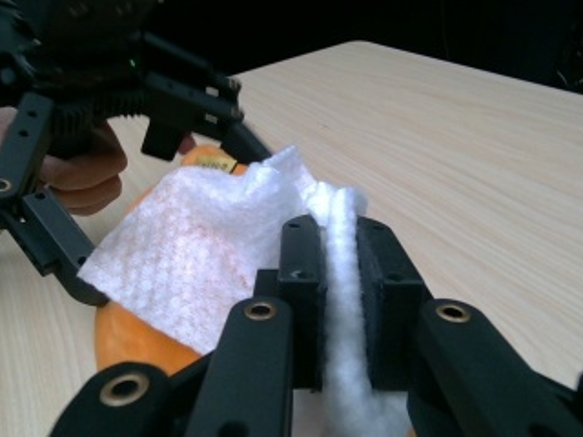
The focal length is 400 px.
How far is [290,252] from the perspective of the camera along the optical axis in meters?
0.08

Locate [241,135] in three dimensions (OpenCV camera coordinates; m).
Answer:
(-0.026, -0.042, 0.203)

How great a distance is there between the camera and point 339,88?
0.51 m

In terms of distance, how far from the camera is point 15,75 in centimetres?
15.9

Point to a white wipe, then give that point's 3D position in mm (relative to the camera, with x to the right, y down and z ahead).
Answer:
(188,254), at (-28, 10, 108)

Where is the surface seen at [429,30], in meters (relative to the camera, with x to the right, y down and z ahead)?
(0.460, -0.630, 1.315)

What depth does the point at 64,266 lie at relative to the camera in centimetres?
13.6

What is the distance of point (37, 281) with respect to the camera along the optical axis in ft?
0.89

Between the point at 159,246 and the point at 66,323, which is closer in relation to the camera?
the point at 159,246

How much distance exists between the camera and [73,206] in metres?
0.22

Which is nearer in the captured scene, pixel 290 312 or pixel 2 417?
pixel 290 312

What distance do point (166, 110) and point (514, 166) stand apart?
0.962 ft

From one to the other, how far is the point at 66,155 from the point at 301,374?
0.18 metres

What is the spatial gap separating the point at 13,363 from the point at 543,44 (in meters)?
1.65

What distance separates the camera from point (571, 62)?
145.6 centimetres

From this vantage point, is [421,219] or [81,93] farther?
[421,219]

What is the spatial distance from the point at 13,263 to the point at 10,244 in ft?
0.08

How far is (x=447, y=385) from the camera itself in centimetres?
5.5
